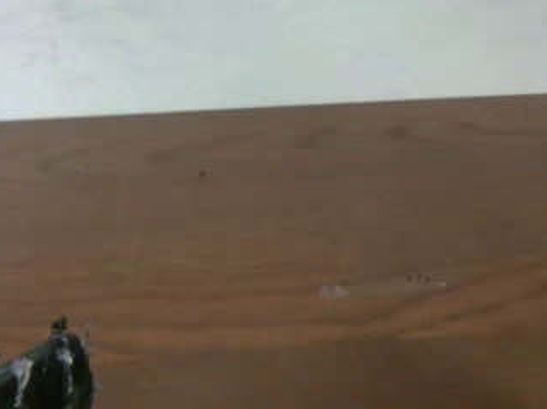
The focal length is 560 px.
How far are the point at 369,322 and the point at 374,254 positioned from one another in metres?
0.065

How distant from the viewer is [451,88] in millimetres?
598

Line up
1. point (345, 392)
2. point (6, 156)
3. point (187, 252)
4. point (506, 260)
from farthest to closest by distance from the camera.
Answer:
point (6, 156) > point (187, 252) > point (506, 260) > point (345, 392)

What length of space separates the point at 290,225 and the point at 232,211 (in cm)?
5.2

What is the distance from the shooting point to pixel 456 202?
429 mm

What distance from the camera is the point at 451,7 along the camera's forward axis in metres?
0.552

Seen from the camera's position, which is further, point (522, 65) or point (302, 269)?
point (522, 65)

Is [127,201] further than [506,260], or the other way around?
[127,201]

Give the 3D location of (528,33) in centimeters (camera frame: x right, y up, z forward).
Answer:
(27.6, 18.6, 56.0)

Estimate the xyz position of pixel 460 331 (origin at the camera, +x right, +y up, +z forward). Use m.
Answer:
(0.110, -0.075, 0.318)

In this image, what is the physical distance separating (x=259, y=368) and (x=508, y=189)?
0.258m

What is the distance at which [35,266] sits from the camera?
16.37 inches

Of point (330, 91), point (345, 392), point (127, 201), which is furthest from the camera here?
point (330, 91)

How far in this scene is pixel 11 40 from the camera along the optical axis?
595mm

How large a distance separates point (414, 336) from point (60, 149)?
40.1 centimetres

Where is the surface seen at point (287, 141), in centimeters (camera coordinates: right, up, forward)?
(1.5, 6.2, 54.7)

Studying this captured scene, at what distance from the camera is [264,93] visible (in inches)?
24.13

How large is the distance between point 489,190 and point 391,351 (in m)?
0.193

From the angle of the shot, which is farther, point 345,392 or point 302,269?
point 302,269

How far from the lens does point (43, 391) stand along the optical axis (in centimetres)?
9.2

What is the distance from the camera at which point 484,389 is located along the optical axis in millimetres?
283

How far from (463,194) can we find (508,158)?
0.259 feet

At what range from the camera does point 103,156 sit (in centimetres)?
54.9
